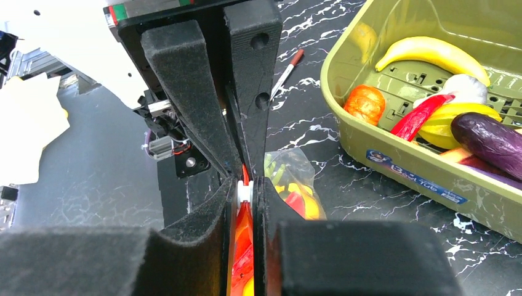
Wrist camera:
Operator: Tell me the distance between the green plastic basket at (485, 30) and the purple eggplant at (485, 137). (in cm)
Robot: Approximately 19.3 cm.
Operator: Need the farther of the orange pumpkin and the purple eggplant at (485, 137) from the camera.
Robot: the orange pumpkin
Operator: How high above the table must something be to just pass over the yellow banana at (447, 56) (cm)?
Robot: It reaches 5.7 cm.
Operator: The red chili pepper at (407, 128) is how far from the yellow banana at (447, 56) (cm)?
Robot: Around 15.6 cm, point to point.
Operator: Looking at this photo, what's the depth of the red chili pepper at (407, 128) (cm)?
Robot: It's roughly 35.9 cm from the lens.
